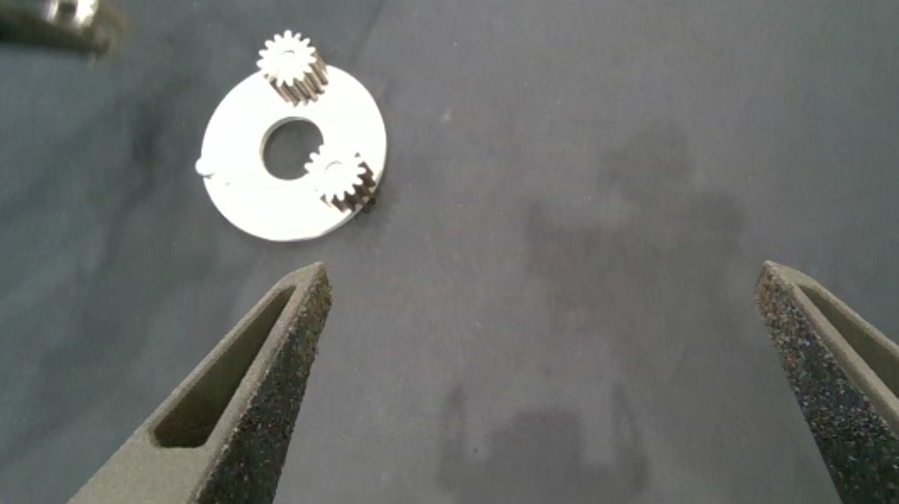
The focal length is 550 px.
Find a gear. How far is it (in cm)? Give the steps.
Location: (290, 65)
Opposite edges: (271, 86), (315, 52)
Apparent span = √((315 - 271)² + (86 - 52)²) = 56 px
Actual span ≈ 3.9 cm
Depth = focal length × actual span / apparent span = 550 × 3.9 / 56 = 38.3 cm
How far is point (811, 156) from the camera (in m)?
0.373
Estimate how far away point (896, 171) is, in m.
0.367
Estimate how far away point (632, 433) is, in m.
0.352
